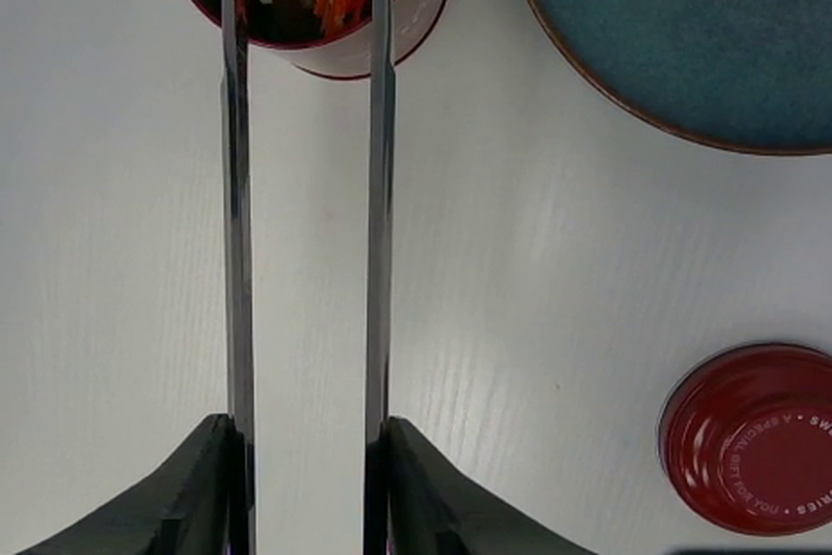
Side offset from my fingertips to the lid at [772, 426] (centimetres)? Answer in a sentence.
Compared with the fingertips, the lid at [772, 426] sits off to the side by 18.3cm right.
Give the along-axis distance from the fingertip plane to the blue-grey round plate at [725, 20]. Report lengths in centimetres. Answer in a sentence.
In the pointing direction, the distance still to close between the jaws and the blue-grey round plate at [725, 20] is 17.5cm.
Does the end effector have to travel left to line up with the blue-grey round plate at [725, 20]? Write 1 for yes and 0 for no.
0
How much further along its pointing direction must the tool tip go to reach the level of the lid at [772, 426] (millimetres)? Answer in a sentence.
Ignoring sideways offset, the lid at [772, 426] is ahead of the fingertips along the gripper's axis by 70mm.
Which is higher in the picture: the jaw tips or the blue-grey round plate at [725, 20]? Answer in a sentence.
The blue-grey round plate at [725, 20] is higher in the picture.
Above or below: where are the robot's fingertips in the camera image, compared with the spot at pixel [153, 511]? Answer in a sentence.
The robot's fingertips appear above the spot at pixel [153, 511] in the camera image.
